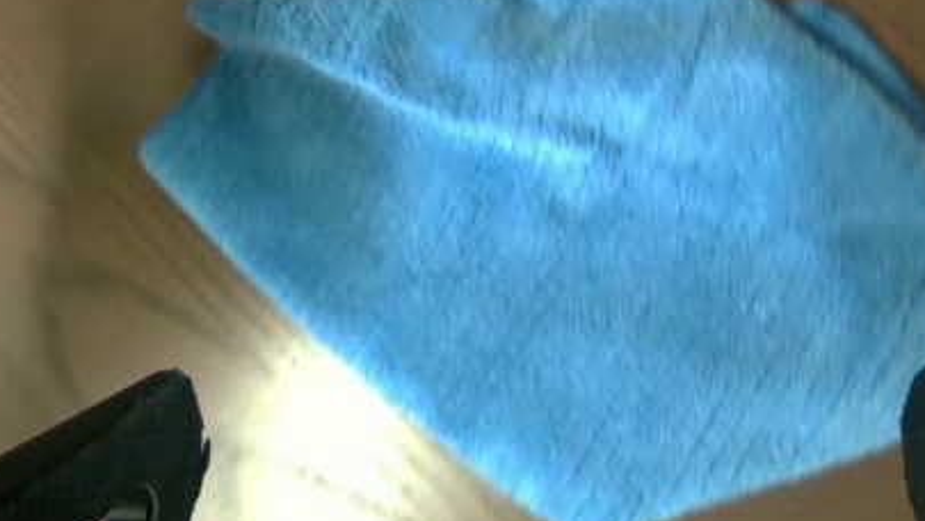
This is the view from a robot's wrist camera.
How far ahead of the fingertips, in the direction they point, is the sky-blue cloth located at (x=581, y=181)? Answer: 179 mm
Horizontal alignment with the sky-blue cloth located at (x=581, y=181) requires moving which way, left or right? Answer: right
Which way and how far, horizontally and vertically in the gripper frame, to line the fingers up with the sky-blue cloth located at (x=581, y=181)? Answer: 14 mm to the right, 53 mm down
